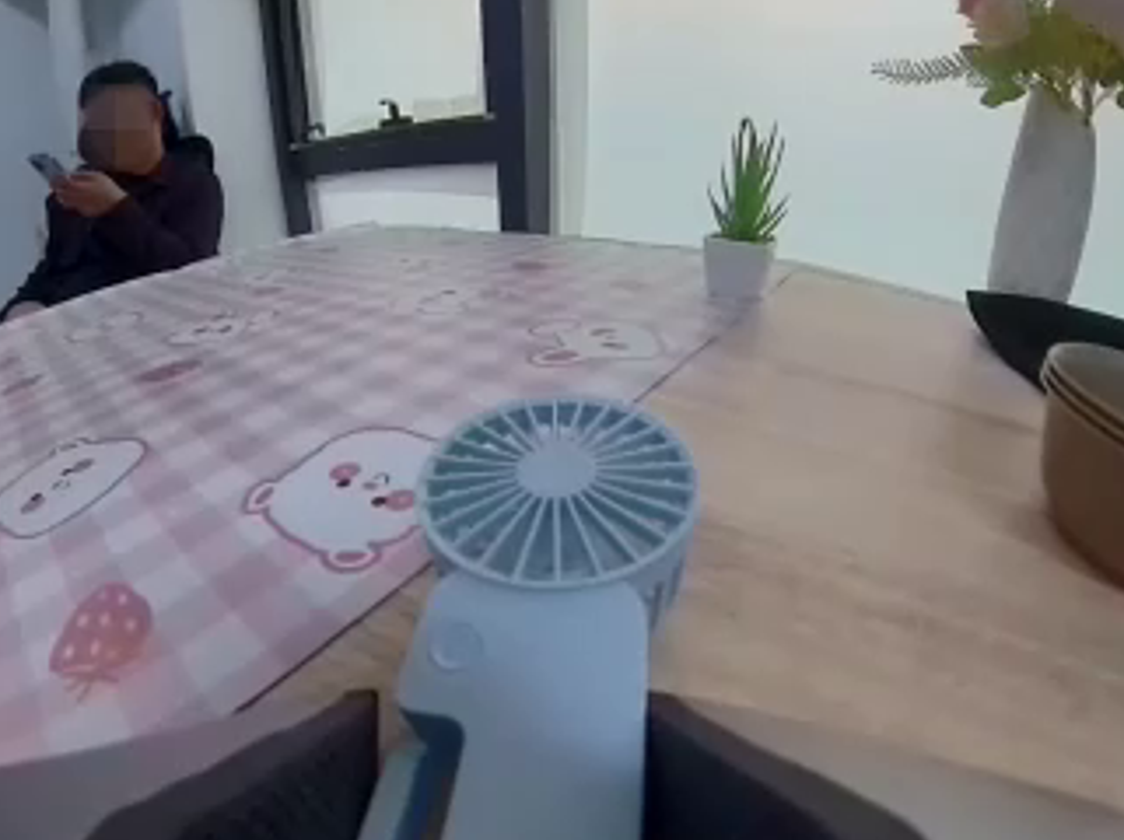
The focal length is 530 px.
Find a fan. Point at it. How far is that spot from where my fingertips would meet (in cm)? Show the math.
Where the fingertips would meet: pixel (475, 691), depth ≈ 10.7 cm
Fan: pixel (547, 596), depth ≈ 10.0 cm
Forward = object depth - fingertip depth = 10.0 - 10.7 = -0.7 cm
Right of the fingertips ≈ 1.5 cm
Down from the fingertips ≈ -2.3 cm
Straight-line distance = √(forward² + right² + down²) = √((-0.7)² + 1.5² + (-2.3)²) = 2.8 cm
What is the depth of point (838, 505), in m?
0.17
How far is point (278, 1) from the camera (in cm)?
125.0
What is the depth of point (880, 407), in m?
0.24
